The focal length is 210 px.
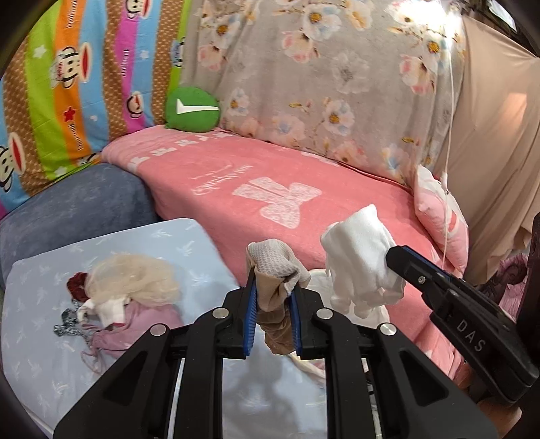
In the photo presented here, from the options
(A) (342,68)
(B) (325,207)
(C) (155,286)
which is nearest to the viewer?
(C) (155,286)

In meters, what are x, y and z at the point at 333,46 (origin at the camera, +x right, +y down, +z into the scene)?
(0.273, -0.805, 0.681)

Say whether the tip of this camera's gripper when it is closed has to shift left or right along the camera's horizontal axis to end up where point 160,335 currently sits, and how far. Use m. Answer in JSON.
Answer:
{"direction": "left", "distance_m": 0.043}

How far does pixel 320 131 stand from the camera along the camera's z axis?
956mm

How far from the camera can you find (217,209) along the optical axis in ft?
1.772

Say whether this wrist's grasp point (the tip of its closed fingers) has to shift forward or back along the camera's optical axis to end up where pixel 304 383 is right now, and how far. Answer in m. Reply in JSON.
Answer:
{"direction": "forward", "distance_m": 0.122}

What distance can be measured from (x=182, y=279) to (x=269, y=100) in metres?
0.970

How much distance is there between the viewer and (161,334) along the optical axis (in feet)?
0.201

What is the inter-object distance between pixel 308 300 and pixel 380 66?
3.373 ft

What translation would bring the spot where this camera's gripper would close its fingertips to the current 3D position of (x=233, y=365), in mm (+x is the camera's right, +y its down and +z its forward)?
(-64, 192, 132)

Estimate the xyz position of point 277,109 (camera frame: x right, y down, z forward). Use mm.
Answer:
(15, -585, 980)

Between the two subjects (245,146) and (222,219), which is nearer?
(222,219)

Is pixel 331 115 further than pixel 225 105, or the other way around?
pixel 225 105

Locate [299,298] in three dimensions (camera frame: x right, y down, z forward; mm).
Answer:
(11, 35, 90)

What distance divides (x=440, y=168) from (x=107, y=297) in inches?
48.54

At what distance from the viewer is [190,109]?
1026mm

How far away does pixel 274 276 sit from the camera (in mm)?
103

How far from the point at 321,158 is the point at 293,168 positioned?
275 millimetres

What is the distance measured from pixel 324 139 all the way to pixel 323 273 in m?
0.759

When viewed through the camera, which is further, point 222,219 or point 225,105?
point 225,105

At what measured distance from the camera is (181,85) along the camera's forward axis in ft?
3.312

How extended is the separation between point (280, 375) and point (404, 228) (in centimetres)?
60.2

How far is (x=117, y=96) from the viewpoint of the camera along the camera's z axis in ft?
2.087

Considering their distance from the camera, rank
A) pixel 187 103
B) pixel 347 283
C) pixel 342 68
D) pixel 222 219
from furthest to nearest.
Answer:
pixel 187 103 > pixel 342 68 > pixel 222 219 > pixel 347 283

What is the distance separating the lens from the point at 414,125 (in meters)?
0.720

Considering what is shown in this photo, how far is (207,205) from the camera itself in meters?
0.550

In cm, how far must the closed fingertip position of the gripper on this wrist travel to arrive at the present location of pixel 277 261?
2.4
